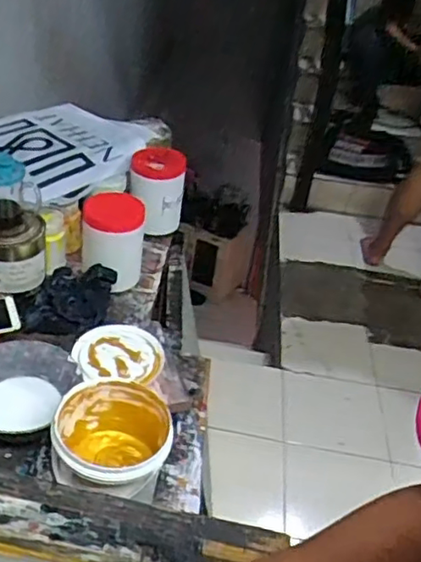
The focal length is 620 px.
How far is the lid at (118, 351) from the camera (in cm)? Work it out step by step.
Edge pixels: (71, 351), (165, 359)
Actual size ≈ 13.7 cm
Size in the image = √((165 − 71)² + (359 − 351)²) = 94 px
Depth = focal length × actual size ÷ size in the image = 620 × 13.7 ÷ 94 = 90.4 cm
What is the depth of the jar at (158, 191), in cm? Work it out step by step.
Edge pixels: (160, 146), (150, 236)
Actual size ≈ 17.4 cm
Size in the image = √((160 − 150)² + (236 − 146)²) = 91 px
Depth = focal length × actual size ÷ size in the image = 620 × 17.4 ÷ 91 = 118.5 cm
